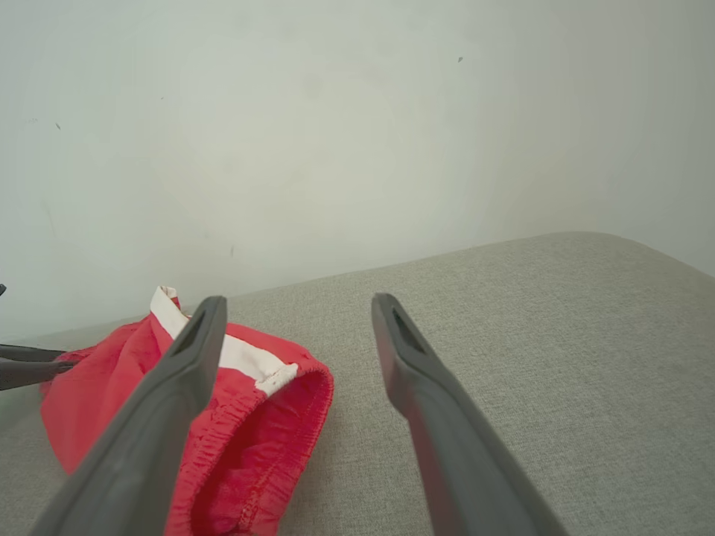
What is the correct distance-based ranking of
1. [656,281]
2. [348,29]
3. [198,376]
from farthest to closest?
[348,29], [656,281], [198,376]

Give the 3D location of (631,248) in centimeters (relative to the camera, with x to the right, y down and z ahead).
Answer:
(29.9, -2.0, 43.3)

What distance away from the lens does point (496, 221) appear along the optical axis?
0.627 m

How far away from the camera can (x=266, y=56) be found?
1.647 ft

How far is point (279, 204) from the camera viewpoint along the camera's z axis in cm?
57.7

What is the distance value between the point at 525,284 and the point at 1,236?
77.7 cm

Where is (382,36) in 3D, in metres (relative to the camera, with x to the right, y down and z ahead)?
(0.032, -0.308, 0.513)

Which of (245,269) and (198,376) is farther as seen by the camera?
(245,269)

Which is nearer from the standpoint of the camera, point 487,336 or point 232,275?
point 487,336

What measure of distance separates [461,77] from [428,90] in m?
0.047

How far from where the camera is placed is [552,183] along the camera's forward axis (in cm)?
61.4

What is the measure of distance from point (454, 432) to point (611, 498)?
169 millimetres

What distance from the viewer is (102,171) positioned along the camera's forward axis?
525mm

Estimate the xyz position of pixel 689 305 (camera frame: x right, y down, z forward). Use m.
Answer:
(0.259, 0.030, 0.307)

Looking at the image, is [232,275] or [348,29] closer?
[348,29]

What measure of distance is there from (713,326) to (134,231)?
2.262 feet

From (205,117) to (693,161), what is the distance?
750 mm

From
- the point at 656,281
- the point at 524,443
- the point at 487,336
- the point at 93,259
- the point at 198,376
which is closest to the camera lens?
the point at 198,376

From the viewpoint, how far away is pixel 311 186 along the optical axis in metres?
0.572

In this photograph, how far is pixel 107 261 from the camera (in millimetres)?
576

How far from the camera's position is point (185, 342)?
0.084 meters

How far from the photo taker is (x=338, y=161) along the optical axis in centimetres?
56.4

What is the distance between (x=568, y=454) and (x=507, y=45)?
53.0cm
